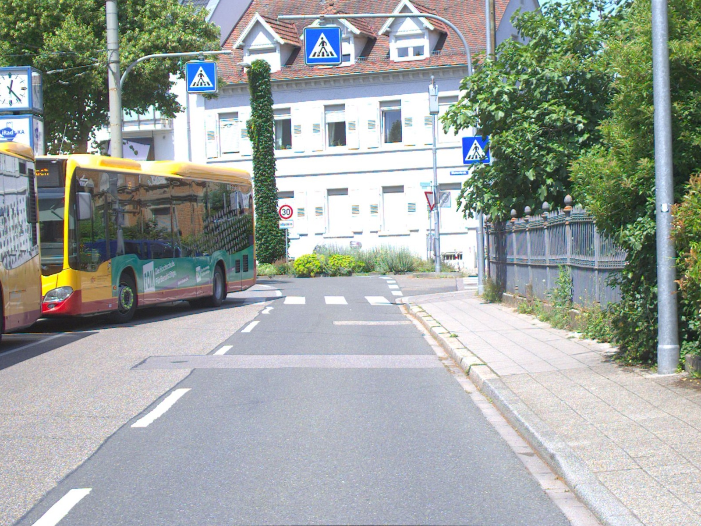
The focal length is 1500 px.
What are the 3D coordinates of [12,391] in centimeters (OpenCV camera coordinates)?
(-343, 129, 1528)

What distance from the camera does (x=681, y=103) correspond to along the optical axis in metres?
13.5

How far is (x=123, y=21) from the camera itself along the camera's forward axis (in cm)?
3861

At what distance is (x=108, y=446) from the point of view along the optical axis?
437 inches

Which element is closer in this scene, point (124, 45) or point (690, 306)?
point (690, 306)

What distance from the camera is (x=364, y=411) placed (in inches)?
520

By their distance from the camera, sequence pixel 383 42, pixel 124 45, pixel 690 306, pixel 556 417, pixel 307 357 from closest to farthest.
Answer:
pixel 556 417, pixel 690 306, pixel 307 357, pixel 124 45, pixel 383 42

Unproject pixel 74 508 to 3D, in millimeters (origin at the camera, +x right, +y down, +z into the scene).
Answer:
(-1569, 1386, 8548)

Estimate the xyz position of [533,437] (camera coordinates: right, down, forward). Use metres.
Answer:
(1.41, 1.33, 11.51)

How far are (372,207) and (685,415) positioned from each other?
174 ft

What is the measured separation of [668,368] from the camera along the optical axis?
45.4 feet

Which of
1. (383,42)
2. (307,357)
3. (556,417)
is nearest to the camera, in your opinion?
(556,417)

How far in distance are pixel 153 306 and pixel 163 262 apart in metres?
1.07

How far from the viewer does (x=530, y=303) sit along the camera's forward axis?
26.3 metres

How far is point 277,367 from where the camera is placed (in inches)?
694

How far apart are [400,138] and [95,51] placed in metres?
23.9

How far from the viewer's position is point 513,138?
2700 cm

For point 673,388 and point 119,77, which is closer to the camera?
point 673,388

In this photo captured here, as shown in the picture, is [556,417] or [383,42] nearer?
[556,417]

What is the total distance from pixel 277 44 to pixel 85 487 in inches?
2271

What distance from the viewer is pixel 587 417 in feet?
38.2

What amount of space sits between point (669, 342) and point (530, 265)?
1213 centimetres

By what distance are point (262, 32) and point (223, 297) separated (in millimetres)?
34618
